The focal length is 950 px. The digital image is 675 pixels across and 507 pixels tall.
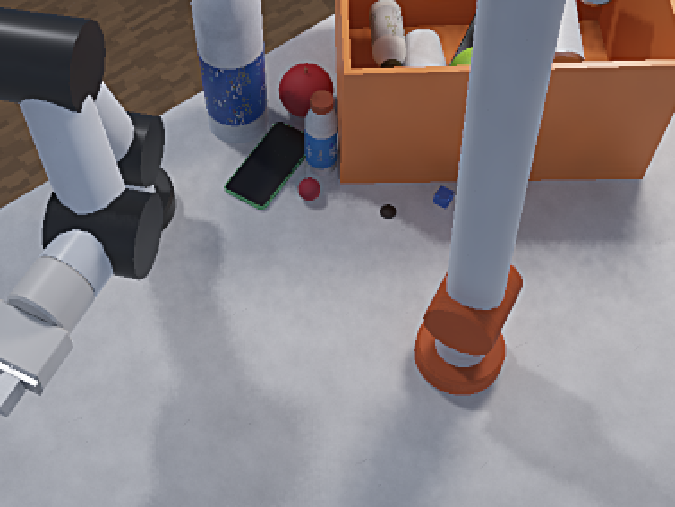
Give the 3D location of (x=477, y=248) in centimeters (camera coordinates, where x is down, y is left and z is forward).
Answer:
(-0.6, -13.0, 93.1)

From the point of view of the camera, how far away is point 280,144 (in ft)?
4.413

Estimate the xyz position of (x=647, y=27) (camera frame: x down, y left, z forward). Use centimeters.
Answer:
(-29.0, -39.3, 128.0)

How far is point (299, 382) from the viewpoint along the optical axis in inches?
45.79

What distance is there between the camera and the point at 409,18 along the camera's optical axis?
1461mm

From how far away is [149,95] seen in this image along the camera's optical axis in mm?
2439

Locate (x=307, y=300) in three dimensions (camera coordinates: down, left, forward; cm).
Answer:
(5.9, 4.0, 122.3)

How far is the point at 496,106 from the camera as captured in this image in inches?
30.14

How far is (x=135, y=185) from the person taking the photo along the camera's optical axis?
1.165m

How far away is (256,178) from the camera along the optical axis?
4.308 feet

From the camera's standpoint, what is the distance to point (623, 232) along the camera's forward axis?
4.225ft

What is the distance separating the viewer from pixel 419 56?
134.8cm
